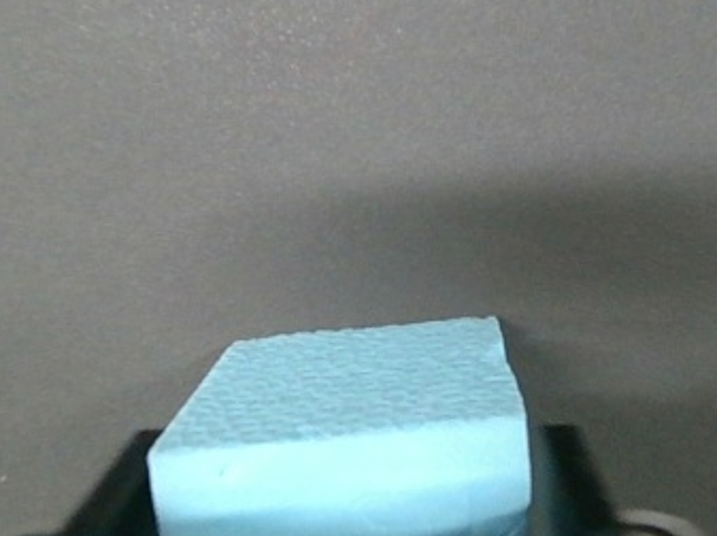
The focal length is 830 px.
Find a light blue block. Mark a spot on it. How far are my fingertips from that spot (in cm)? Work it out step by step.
Where the fingertips would meet: at (361, 497), depth ≈ 16.4 cm
Light blue block: at (343, 473), depth ≈ 11.9 cm
Ahead = object depth − fingertip depth = 11.9 − 16.4 = -4.5 cm
Right of the fingertips ≈ 0.0 cm
Down from the fingertips ≈ -2.1 cm
Straight-line distance = √(ahead² + right² + down²) = √((-4.5)² + 0.0² + (-2.1)²) = 5.0 cm
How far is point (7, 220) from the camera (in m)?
0.177
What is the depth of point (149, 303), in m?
0.178
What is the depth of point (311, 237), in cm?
17.6
